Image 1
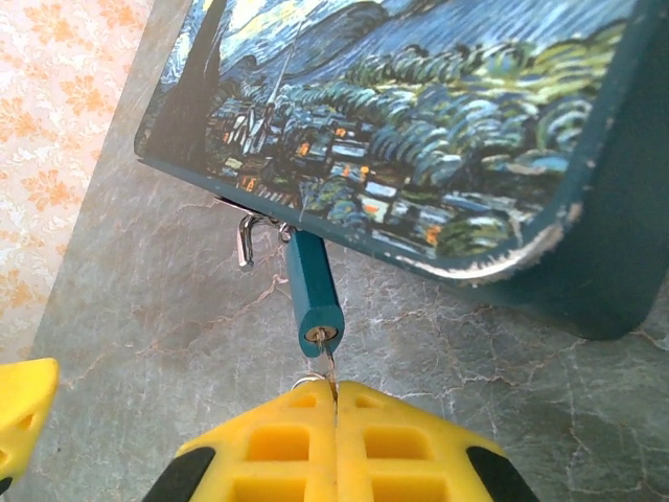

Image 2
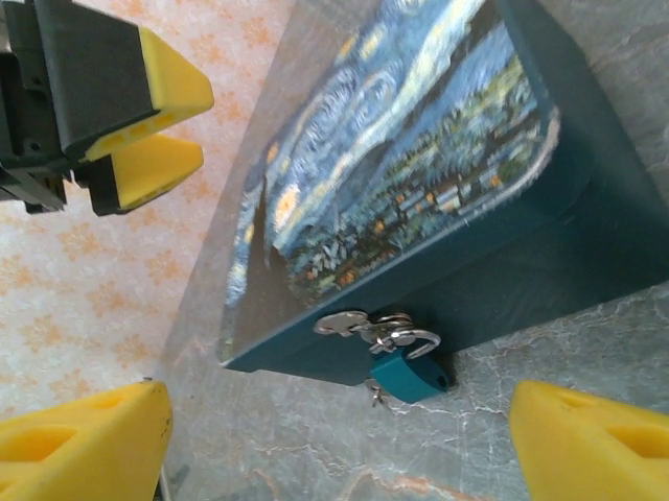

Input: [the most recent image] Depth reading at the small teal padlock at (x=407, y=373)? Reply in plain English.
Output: It's roughly 161 millimetres from the lens.
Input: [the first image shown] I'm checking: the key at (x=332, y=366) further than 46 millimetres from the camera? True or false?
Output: true
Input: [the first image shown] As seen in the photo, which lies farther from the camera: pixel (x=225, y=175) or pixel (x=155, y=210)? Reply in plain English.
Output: It's pixel (x=155, y=210).
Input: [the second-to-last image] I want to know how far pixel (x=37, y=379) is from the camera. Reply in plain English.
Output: Maybe 140 millimetres.
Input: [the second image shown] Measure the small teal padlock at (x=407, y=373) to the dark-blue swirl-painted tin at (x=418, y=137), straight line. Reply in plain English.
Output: 93 millimetres or so.
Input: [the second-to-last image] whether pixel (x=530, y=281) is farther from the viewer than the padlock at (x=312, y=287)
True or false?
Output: false
